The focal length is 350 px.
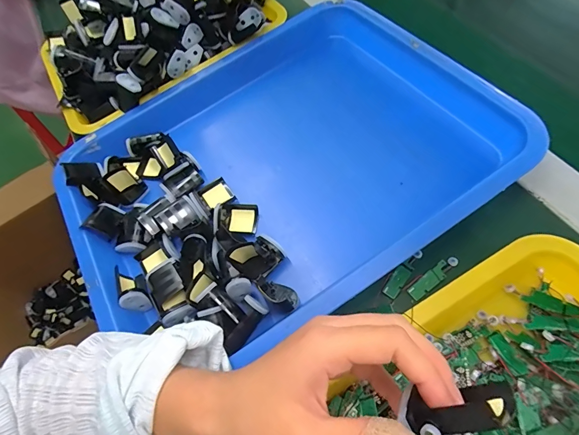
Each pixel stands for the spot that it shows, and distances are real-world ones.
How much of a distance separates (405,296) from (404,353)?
0.160 metres

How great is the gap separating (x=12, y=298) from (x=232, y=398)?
45.96 inches

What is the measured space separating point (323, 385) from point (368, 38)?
0.426m

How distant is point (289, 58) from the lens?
0.468 metres

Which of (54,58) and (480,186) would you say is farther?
(54,58)

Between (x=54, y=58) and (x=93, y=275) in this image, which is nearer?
(x=93, y=275)

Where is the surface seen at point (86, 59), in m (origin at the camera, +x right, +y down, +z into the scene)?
(-0.277, -0.214, 0.477)

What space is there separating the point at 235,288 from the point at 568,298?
269mm

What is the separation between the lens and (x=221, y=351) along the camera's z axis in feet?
0.837

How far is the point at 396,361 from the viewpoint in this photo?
6.32 inches

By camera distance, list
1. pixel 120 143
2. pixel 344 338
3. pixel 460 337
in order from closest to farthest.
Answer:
pixel 344 338, pixel 460 337, pixel 120 143

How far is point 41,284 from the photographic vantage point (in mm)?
1072

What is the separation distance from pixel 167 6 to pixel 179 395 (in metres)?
0.457

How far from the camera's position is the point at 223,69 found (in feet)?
1.468

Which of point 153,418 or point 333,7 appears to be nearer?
point 153,418

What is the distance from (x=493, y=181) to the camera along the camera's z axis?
0.302m

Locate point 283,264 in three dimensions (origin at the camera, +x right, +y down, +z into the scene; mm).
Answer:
(-6, 46, 344)

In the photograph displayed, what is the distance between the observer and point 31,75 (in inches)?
35.65

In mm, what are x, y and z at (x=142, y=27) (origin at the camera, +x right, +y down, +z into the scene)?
(-181, -233, 432)

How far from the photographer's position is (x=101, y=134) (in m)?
0.425

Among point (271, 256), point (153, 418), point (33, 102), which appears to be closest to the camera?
point (153, 418)

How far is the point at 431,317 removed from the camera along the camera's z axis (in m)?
0.271

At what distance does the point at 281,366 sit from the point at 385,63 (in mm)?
407
